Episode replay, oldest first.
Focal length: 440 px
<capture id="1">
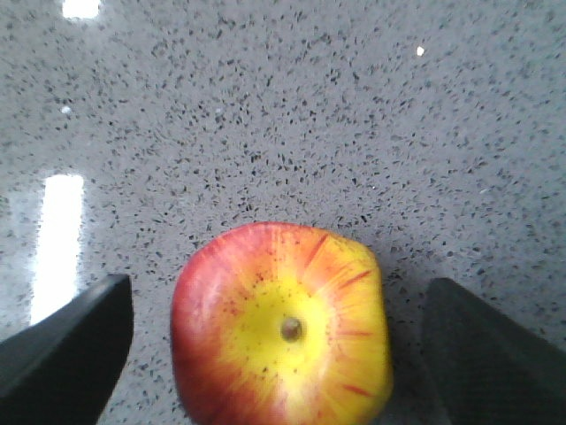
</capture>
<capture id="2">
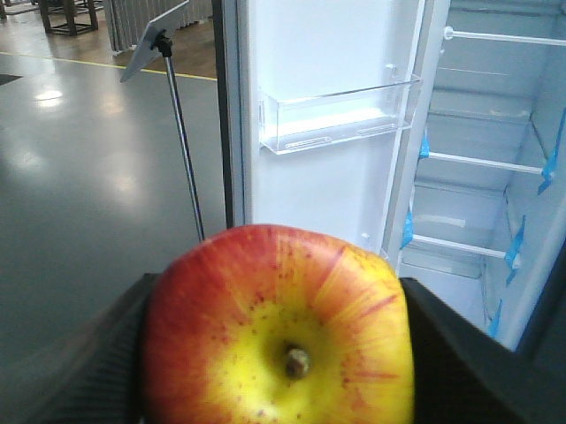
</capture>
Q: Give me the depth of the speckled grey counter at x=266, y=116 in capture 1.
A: 20.2 centimeters.
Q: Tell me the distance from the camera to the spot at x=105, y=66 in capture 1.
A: 21.1 centimeters.
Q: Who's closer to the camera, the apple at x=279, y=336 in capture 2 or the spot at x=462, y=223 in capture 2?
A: The apple at x=279, y=336 in capture 2.
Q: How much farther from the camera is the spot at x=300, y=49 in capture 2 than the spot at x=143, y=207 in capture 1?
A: 50.2 centimeters.
